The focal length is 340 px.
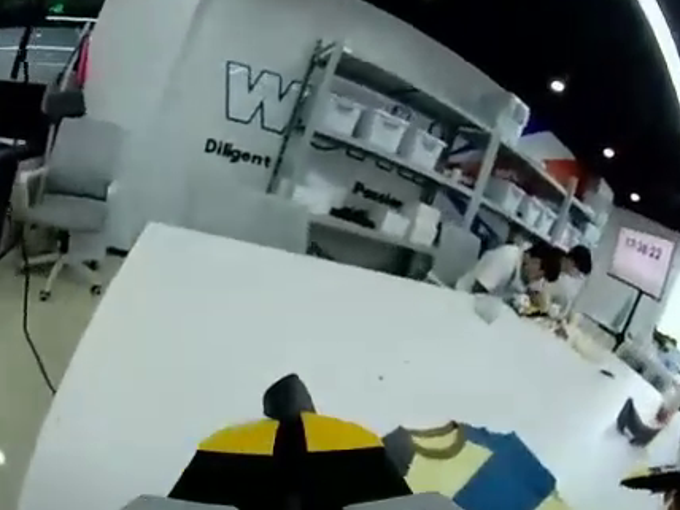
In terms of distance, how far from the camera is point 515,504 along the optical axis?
0.20 m

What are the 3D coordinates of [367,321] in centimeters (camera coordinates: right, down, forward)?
(3.3, 7.6, 38.0)

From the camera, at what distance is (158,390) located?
21.8 centimetres

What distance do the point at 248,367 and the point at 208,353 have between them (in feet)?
0.12

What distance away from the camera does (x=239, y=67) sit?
5.148 feet

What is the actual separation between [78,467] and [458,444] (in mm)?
307

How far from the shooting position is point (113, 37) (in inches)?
50.39

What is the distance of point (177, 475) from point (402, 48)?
2209mm

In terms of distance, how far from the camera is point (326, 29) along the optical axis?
163.5cm

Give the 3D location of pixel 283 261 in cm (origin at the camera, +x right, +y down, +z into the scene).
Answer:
(-7.4, 0.8, 43.7)

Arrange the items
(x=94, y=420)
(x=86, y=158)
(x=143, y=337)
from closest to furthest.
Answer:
(x=94, y=420) < (x=143, y=337) < (x=86, y=158)

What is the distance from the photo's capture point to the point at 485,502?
8.07 inches

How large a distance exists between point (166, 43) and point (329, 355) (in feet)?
6.24

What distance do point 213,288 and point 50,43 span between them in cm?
298.2

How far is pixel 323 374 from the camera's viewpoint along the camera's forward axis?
0.29 m

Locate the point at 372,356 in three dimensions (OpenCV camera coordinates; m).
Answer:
(0.035, 0.103, 0.333)

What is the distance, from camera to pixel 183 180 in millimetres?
1656

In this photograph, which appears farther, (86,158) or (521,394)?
(86,158)

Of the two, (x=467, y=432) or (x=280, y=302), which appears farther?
(x=280, y=302)

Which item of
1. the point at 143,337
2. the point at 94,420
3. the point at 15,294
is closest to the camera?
the point at 94,420

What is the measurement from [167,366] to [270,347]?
0.10 metres

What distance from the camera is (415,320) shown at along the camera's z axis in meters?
0.41
